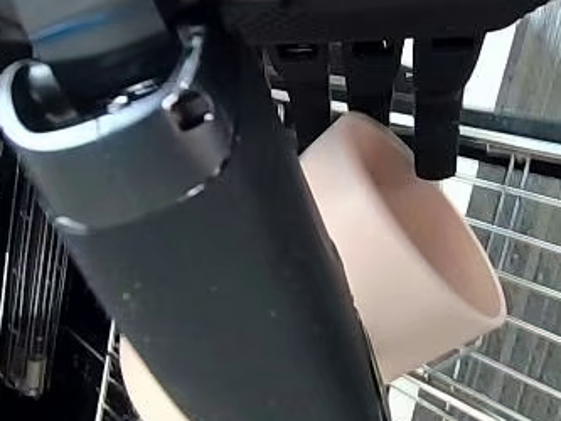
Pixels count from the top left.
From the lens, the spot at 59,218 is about 6.5 centimetres away.
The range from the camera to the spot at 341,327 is 8.4 centimetres.
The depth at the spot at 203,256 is 6.6 centimetres.
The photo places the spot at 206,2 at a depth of 6.0 centimetres.
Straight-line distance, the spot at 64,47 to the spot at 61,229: 2.2 centimetres.
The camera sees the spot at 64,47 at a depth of 5.9 centimetres.
